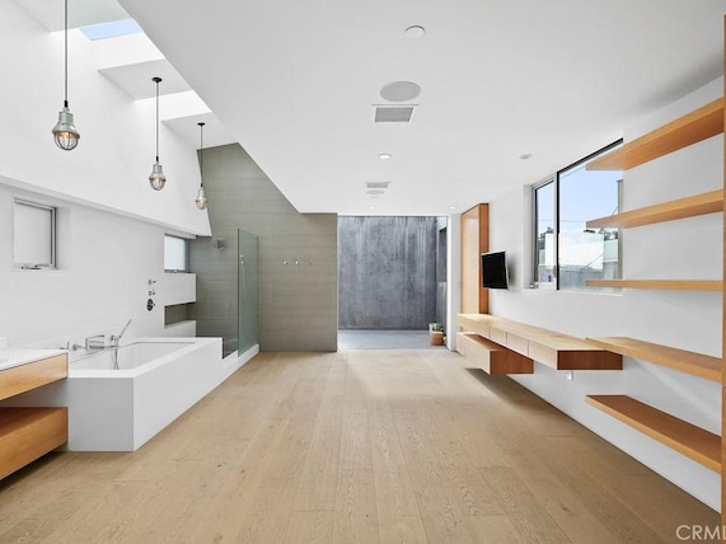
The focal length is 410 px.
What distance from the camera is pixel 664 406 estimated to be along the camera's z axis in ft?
8.39

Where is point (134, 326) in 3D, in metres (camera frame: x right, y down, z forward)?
(-2.72, 0.64, 4.90)

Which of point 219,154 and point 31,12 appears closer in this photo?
point 31,12

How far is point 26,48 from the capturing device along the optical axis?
122 inches

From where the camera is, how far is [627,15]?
1.70 m

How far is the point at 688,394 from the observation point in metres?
2.37

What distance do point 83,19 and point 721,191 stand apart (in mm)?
4573

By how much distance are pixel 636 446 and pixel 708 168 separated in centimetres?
187

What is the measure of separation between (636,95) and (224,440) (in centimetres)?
366

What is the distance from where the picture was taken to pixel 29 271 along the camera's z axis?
342cm

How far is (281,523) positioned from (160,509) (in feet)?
2.28

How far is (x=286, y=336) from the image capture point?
22.7 ft

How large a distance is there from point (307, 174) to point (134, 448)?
9.51 ft

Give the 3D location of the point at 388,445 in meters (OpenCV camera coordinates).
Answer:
(0.19, 1.30, 3.07)

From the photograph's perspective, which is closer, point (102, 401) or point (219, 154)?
point (102, 401)

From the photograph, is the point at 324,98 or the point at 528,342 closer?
the point at 324,98

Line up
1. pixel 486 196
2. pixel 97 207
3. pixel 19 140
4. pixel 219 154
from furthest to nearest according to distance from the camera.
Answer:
1. pixel 219 154
2. pixel 486 196
3. pixel 97 207
4. pixel 19 140

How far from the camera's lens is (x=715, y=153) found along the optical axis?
87.4 inches

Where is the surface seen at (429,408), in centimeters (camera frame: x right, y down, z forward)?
(64, 131, 392)

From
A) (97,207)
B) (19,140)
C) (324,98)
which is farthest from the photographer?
(97,207)

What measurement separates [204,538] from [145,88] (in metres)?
4.44

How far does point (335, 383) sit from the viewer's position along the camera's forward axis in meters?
4.86

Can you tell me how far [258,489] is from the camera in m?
2.44
